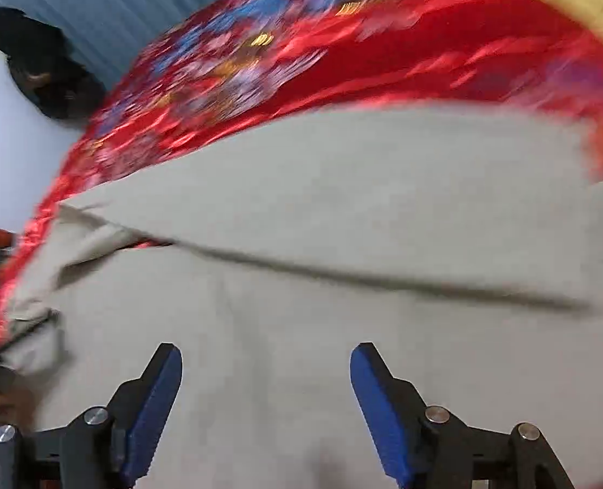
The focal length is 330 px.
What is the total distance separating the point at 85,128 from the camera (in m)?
2.143

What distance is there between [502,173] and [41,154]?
8.926 ft

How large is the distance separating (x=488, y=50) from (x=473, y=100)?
0.289ft

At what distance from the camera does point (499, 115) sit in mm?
220

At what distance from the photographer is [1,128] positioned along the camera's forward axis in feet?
5.032

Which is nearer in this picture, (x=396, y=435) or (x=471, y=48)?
(x=396, y=435)

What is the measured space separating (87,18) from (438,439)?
9.254 ft

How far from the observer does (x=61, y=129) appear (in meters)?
2.035

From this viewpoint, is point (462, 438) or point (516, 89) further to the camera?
point (516, 89)

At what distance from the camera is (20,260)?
60.2cm

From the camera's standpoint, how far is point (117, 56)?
6.428ft

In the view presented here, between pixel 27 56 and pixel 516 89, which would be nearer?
pixel 516 89

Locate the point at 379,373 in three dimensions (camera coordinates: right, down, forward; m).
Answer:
(0.025, 0.039, 0.095)

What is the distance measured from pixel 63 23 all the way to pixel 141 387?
289.9cm

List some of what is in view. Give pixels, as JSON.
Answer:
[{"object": "bedspread", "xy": [287, 49]}]

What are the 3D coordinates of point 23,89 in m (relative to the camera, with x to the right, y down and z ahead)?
(-1.932, -1.176, 1.558)

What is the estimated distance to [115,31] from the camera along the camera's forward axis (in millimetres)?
1787

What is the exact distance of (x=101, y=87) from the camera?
2.096m
